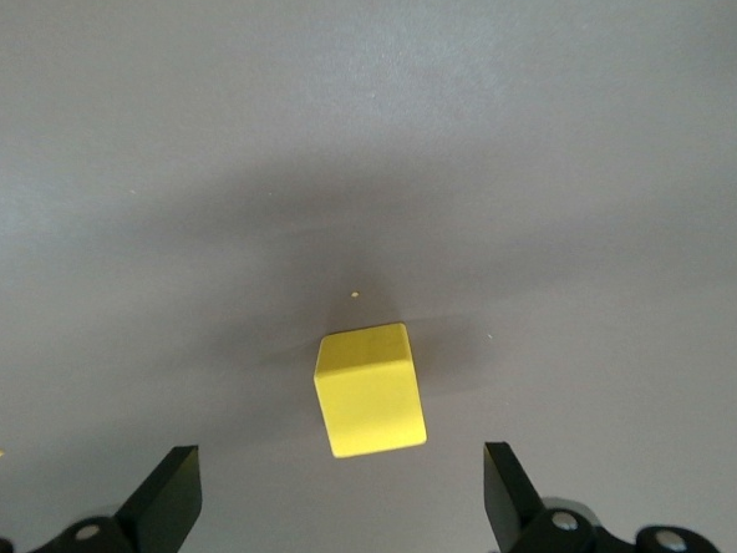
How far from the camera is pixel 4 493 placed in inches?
12.28

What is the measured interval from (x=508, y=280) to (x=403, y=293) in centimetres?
5.9

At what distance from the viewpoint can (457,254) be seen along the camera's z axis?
26.5 cm

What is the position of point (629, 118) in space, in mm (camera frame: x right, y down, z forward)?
(133, -81, 243)

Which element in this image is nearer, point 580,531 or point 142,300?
point 580,531

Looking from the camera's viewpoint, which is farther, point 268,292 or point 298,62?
point 268,292

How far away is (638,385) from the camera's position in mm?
287

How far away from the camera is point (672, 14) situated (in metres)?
0.23

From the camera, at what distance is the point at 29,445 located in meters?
0.30

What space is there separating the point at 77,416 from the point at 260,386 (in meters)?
0.12

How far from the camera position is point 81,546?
0.325 ft

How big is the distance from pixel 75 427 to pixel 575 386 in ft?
1.01

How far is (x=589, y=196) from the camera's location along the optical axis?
255 mm

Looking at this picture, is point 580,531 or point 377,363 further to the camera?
point 377,363

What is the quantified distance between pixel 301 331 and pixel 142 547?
16.9cm

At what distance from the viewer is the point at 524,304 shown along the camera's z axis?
10.73 inches

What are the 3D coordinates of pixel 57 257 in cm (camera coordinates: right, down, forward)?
(-17.2, -1.1, 26.6)

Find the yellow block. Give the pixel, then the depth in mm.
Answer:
[369, 407], 236 mm
